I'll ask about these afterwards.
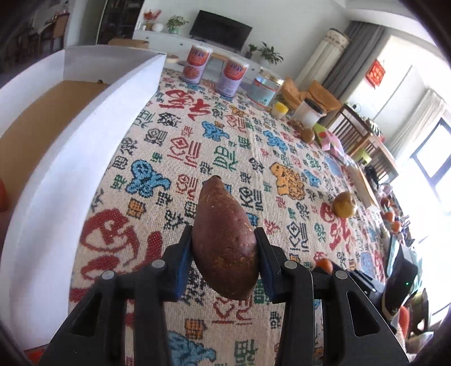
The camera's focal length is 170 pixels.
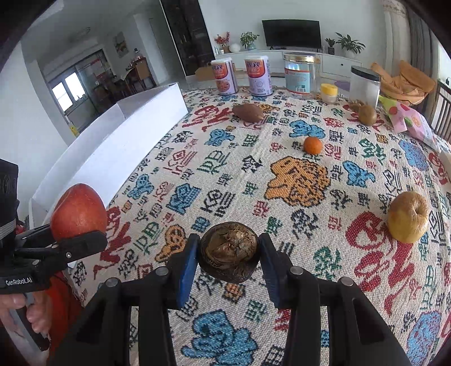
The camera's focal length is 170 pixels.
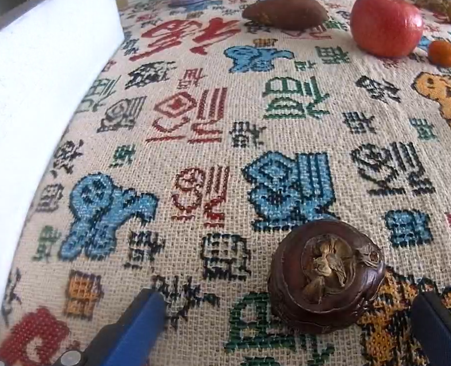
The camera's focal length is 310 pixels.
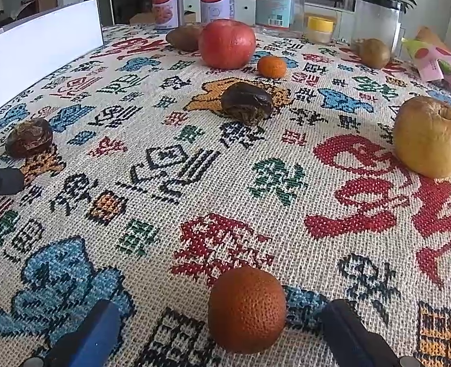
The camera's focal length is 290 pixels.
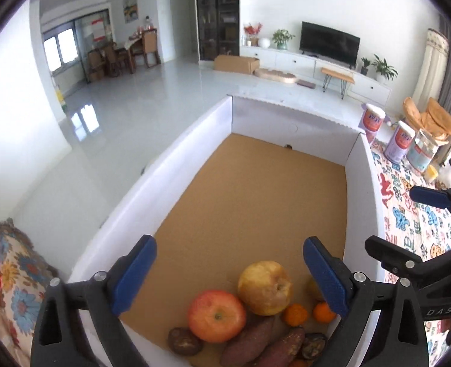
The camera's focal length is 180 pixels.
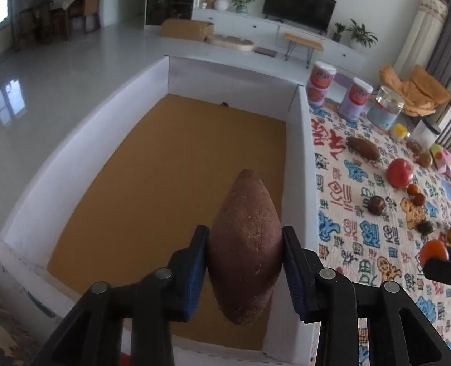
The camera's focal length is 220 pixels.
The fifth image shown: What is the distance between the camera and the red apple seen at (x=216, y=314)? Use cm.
Its depth is about 15.1 cm.
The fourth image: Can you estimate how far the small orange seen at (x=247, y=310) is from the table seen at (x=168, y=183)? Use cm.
It comes to 10.4 cm.
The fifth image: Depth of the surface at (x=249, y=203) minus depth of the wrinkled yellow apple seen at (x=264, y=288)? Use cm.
I'd say 13.9 cm.
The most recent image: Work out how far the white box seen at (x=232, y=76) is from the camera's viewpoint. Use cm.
41.8 cm.
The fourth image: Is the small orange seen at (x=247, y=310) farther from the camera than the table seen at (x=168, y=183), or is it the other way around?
The more distant is the table.
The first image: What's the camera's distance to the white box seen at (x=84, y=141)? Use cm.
Around 11.9 cm.
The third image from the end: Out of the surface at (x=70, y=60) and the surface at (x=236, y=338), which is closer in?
Should be the surface at (x=236, y=338).
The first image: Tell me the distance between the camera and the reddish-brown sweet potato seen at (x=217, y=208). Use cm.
Maybe 10.9 cm.
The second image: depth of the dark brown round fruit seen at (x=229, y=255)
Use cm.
About 9.5 cm from the camera.
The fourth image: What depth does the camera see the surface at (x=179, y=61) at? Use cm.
The depth is 36.0 cm.
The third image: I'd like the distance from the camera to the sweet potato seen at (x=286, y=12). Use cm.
Approximately 26.8 cm.
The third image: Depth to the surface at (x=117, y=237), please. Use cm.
About 14.2 cm from the camera.
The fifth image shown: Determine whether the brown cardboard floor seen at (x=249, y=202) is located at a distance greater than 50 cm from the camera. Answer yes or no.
no
